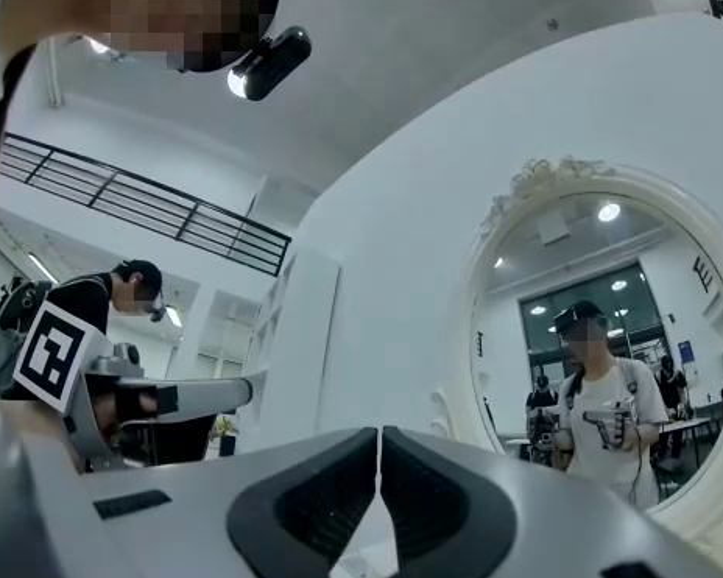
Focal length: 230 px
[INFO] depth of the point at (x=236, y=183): 3948 mm
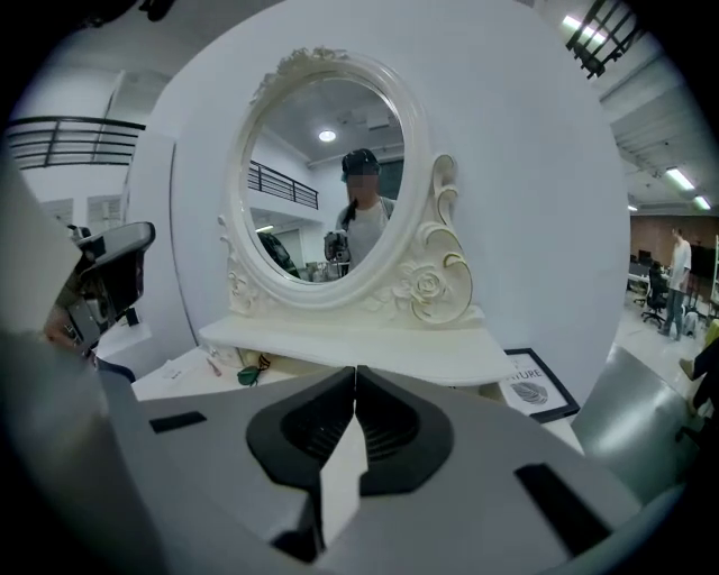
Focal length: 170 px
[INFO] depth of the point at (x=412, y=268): 306 mm
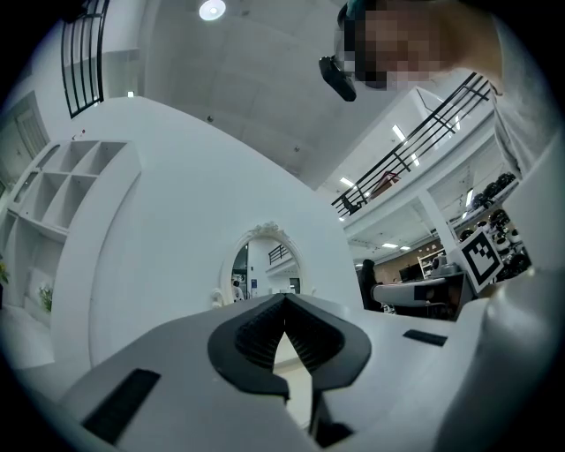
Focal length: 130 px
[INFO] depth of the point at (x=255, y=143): 4010 mm
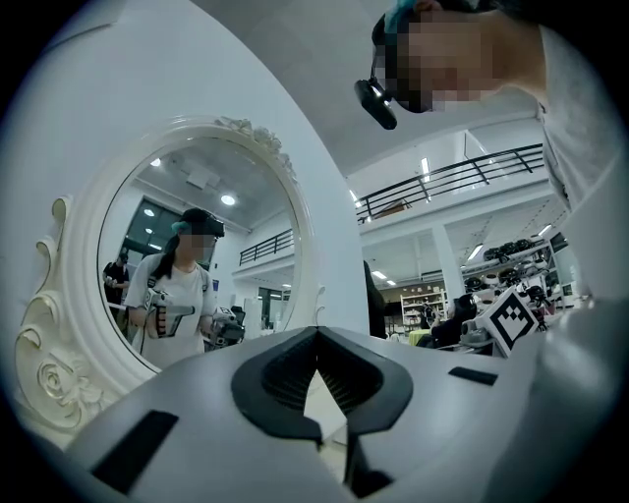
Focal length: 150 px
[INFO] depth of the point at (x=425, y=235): 2688 mm
